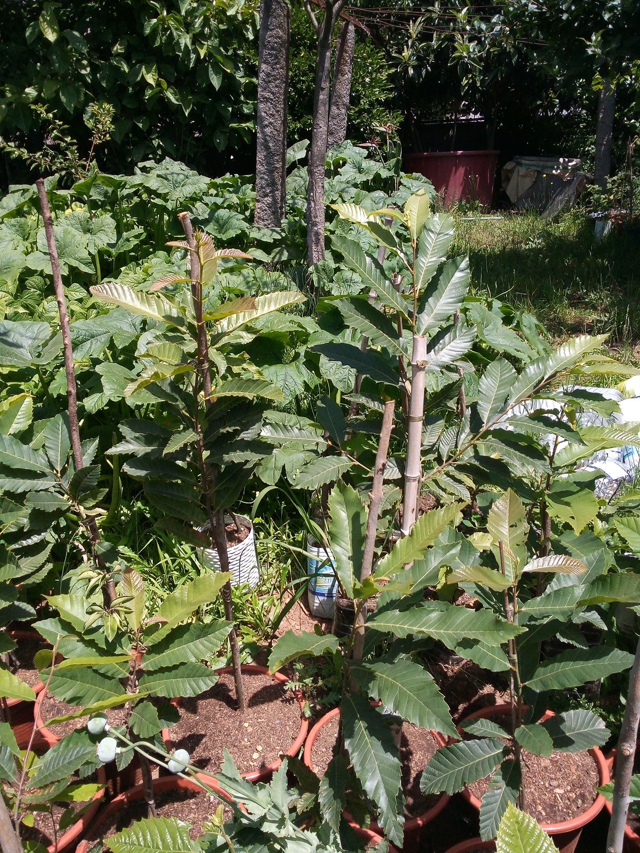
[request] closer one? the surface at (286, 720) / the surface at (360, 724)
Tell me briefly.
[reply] The surface at (360, 724) is in front.
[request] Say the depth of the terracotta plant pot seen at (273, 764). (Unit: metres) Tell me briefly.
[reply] Maybe 1.89m.
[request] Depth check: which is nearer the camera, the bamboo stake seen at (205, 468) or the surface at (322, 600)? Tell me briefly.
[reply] Looks like the bamboo stake seen at (205, 468).
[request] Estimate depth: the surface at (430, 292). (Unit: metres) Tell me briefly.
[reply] Roughly 1.76m.
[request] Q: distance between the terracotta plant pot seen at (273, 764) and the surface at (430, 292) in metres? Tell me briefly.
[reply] My estimate is 0.94m.
